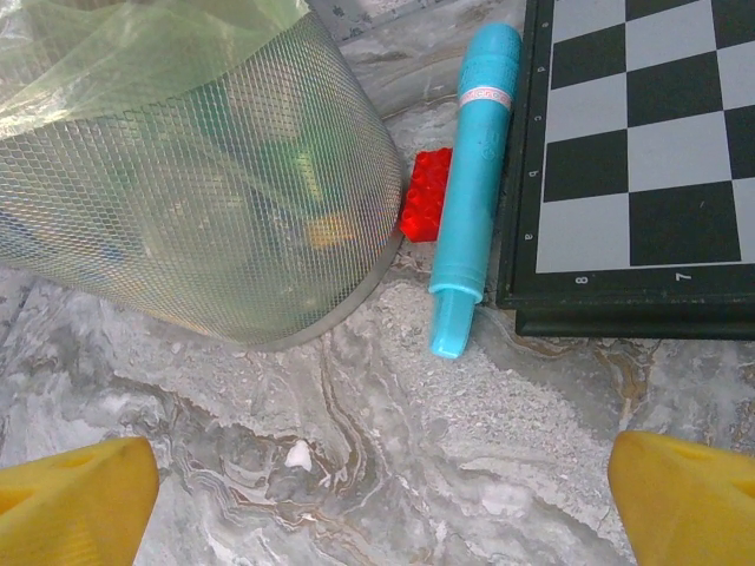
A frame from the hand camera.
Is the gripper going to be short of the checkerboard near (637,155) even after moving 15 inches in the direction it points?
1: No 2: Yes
1
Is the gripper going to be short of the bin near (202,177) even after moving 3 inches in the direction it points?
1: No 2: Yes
2
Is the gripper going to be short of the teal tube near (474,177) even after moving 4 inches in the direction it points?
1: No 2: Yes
2
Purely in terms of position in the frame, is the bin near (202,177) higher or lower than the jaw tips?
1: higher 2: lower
1
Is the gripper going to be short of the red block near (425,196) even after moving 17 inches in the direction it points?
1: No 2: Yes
1
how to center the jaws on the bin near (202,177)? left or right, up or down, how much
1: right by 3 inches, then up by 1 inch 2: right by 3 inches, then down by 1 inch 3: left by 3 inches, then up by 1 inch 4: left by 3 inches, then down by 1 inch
3
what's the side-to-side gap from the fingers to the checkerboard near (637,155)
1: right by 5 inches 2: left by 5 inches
1
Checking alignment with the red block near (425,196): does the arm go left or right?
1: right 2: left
1
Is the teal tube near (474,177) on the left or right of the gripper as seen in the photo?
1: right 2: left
1
